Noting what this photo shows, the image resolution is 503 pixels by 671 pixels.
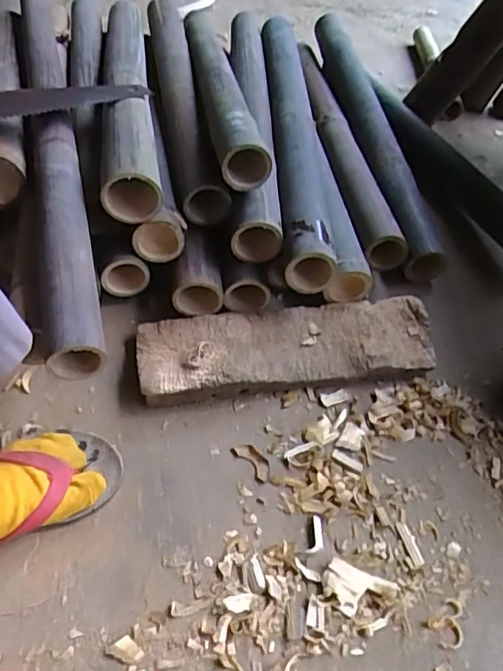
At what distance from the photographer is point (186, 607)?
0.488m

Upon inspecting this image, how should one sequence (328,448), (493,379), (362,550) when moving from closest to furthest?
(362,550) → (328,448) → (493,379)

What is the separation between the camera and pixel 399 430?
0.602 metres

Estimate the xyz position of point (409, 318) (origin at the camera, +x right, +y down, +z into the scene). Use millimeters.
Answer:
(186, -20, 652)

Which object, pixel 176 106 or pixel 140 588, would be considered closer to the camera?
pixel 140 588

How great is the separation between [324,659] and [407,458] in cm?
21.3

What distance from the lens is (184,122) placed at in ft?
2.265

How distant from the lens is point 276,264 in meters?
0.648

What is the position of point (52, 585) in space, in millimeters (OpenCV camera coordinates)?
(-178, 224, 493)

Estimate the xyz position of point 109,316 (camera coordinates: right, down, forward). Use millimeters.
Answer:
(-173, -23, 669)

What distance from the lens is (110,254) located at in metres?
0.622

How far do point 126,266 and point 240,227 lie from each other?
142 mm

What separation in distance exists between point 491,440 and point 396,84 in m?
0.731

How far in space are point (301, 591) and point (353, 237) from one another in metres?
0.387

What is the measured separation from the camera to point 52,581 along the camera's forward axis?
495 millimetres

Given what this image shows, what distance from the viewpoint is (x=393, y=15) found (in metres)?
1.153

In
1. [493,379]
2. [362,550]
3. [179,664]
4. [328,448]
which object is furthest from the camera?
[493,379]

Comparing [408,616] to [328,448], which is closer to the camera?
[408,616]

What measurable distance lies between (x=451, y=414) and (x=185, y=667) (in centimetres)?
36.9

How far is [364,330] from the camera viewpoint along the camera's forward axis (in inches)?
24.76

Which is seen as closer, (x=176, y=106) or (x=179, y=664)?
(x=179, y=664)

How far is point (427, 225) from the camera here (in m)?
0.731

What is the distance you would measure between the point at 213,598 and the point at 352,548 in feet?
0.456
